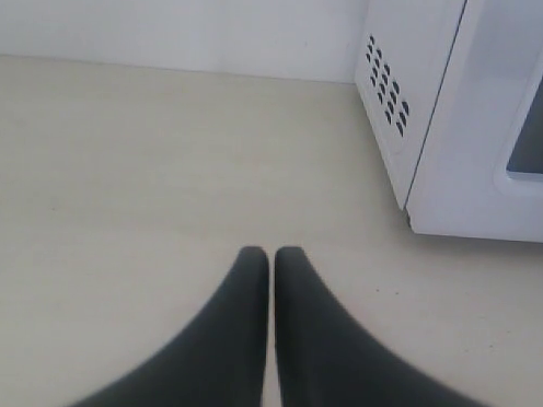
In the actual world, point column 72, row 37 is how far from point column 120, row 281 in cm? 37.4
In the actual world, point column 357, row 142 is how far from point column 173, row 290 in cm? 27.2
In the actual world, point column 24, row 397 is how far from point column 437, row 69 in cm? 32.6
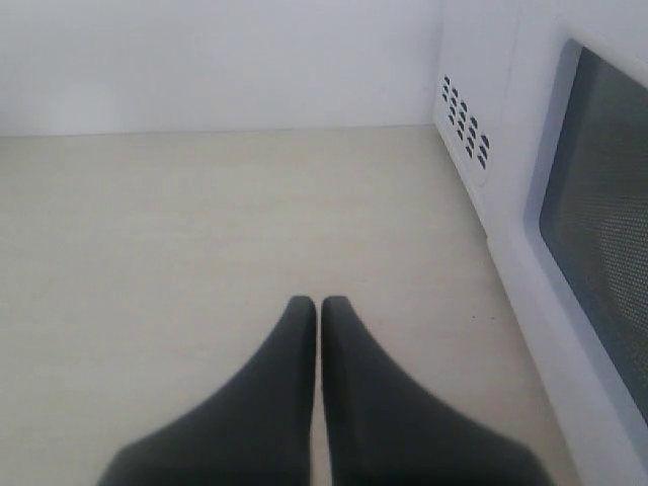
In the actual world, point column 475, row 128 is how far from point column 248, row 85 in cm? 30.1
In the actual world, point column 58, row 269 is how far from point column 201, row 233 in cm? 12.7
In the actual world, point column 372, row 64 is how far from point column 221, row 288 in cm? 35.2
